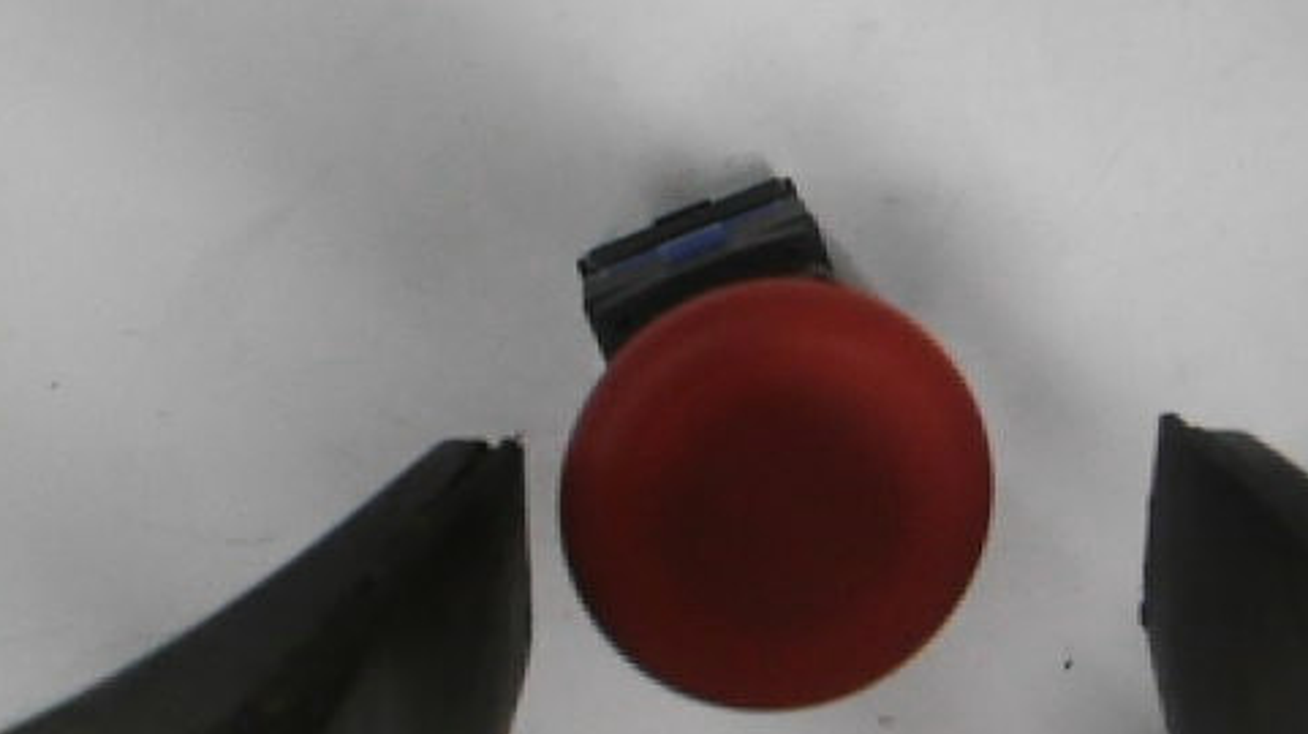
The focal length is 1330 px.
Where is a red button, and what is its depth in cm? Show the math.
Position in the image: (776, 509)
Opposite edges: (661, 680), (893, 309)
Size in the image = sqrt((893 - 661)^2 + (680 - 309)^2) = 438 px
Real size ≈ 3.8 cm
Distance from the camera = focal length * real size / size in the image = 1330 * 3.8 / 438 = 11.5 cm
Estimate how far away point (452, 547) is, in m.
0.10
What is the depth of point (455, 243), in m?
0.18
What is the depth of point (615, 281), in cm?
16.3
